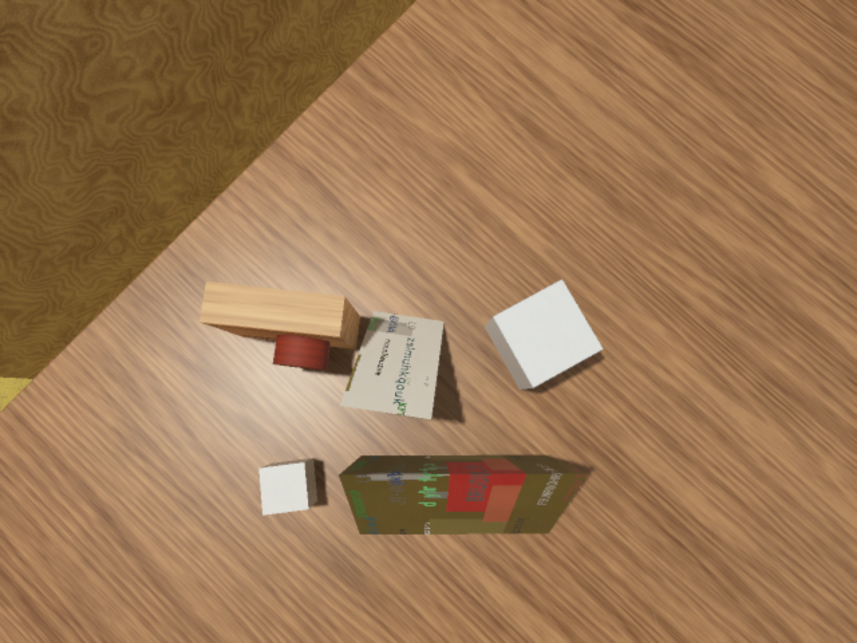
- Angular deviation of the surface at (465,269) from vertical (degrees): 90°
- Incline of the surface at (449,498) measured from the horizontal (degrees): 62°
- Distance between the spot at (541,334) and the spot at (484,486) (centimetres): 10.0 cm
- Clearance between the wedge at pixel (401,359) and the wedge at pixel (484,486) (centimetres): 2.7 cm
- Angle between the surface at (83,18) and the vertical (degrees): 0°
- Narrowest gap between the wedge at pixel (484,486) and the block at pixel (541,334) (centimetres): 4.4 cm
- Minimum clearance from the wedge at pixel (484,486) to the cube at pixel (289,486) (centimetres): 2.9 cm
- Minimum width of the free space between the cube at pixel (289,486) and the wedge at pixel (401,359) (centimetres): 4.7 cm
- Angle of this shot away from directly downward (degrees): 8°
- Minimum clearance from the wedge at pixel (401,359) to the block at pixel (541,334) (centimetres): 2.9 cm
